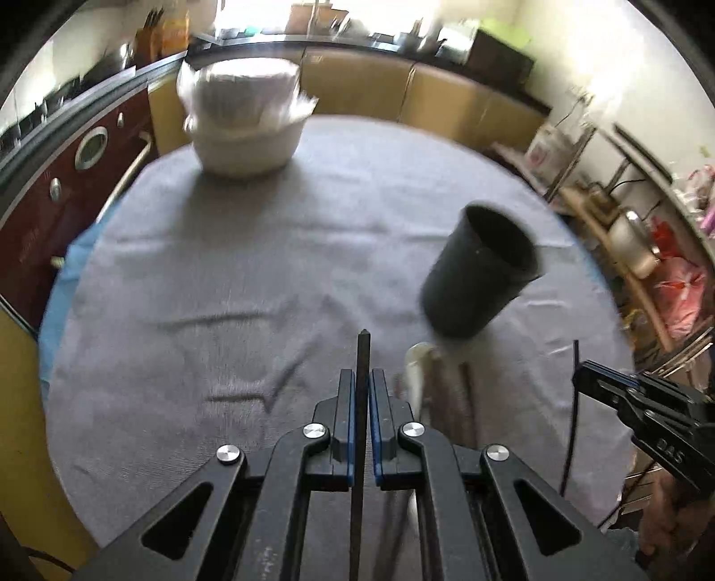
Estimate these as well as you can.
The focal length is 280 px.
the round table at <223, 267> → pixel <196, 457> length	173 mm.
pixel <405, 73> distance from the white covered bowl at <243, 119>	937 mm.
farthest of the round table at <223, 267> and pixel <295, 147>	Pixel <295, 147>.
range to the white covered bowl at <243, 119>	240 mm.
